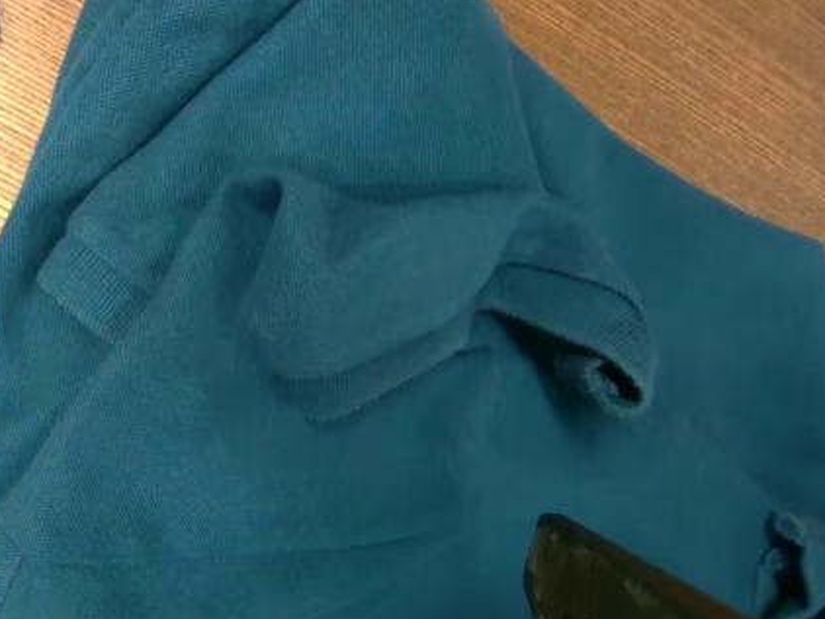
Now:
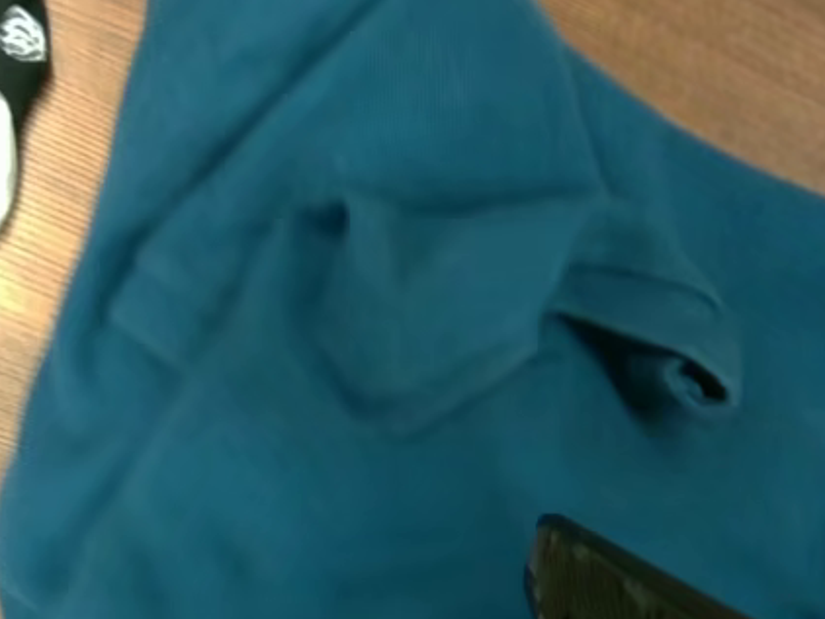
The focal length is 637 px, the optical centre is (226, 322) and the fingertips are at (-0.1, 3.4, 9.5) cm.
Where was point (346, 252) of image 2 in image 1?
[280, 231]
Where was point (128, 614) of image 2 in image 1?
[41, 591]
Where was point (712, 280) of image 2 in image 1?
[636, 284]
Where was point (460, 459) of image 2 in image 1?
[387, 449]
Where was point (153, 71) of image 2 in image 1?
[97, 33]
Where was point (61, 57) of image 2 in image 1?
[7, 13]
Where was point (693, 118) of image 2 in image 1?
[634, 130]
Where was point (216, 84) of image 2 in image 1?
[158, 51]
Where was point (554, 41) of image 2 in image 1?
[500, 37]
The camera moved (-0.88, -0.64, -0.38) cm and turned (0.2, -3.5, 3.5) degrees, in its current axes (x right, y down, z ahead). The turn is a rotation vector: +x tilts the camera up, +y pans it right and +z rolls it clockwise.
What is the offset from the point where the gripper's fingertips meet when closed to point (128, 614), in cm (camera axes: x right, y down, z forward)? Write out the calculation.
In image 1: (41, 591)
Lens distortion: small
Corrected for the turn = (41, 591) rotated by (-0.2, 3.5, -3.5) degrees = (99, 599)
Parallax in x = 99 - 128 = -29 px
Pixels from centre = 99 - 226 = -127 px
Depth = (focal length · move right - pixels from centre · move ahead) / parallax = (637 · (-0.88) - (-127) · (-0.38)) / (-29) = (-560.56 - 48.26) / (-29) = -608.82 / (-29) = 21.0 cm
Right of the camera = (x - centre x) · depth / focal length = (128 - 226) · 21.0 / 637 = -3.2 cm
Down from the camera = (y - centre y) · depth / focal length = (614 - 322) · 21.0 / 637 = 9.6 cm
Offset = (right, down, depth) - fingertips = (-3.2, 9.6, 21.0) - (-0.1, 3.4, 9.5) = (-3.1, 6.2, 11.5) cm
Between the fingers? no
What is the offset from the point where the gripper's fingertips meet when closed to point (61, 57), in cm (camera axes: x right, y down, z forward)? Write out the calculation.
In image 1: (7, 13)
Lens distortion: small
Corrected for the turn = (7, 13) rotated by (-0.2, 3.5, -3.5) degrees = (32, 34)
Parallax in x = 32 - 61 = -29 px
Pixels from centre = 32 - 226 = -194 px
Depth = (focal length · move right - pixels from centre · move ahead) / parallax = (637 · (-0.88) - (-194) · (-0.38)) / (-29) = (-560.56 - 73.72) / (-29) = -634.28 / (-29) = 21.9 cm
Right of the camera = (x - centre x) · depth / focal length = (61 - 226) · 21.9 / 637 = -5.7 cm
Down from the camera = (y - centre y) · depth / focal length = (57 - 322) · 21.9 / 637 = -9.1 cm
Offset = (right, down, depth) - fingertips = (-5.7, -9.1, 21.9) - (-0.1, 3.4, 9.5) = (-5.6, -12.5, 12.4) cm
Between the fingers? no
